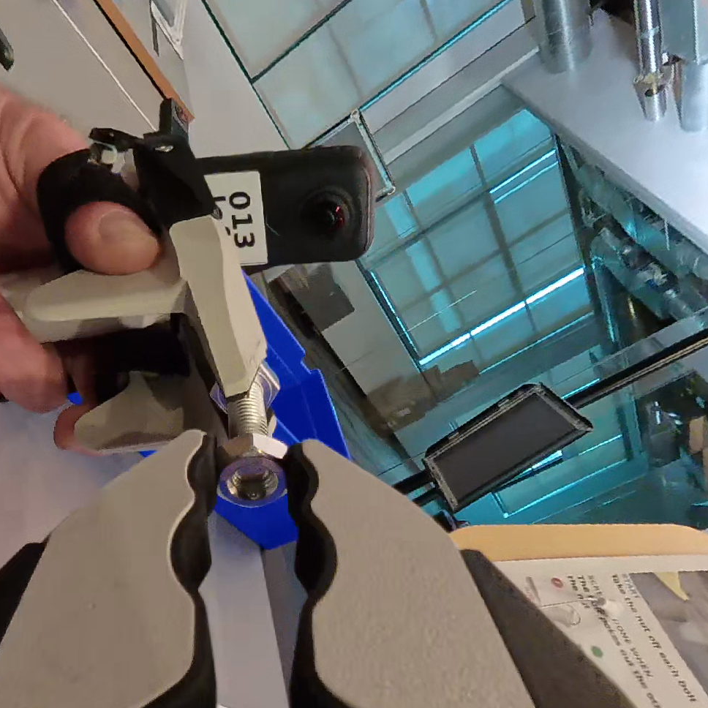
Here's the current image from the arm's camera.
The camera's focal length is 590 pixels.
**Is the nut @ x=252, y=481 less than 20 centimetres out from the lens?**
yep

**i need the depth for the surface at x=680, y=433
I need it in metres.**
5.283 metres

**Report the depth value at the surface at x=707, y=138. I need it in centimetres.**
407.8 centimetres

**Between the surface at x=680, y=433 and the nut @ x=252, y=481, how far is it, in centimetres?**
581.4 centimetres

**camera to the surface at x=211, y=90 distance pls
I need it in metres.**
5.002 metres

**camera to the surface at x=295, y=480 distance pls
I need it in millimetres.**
119 millimetres

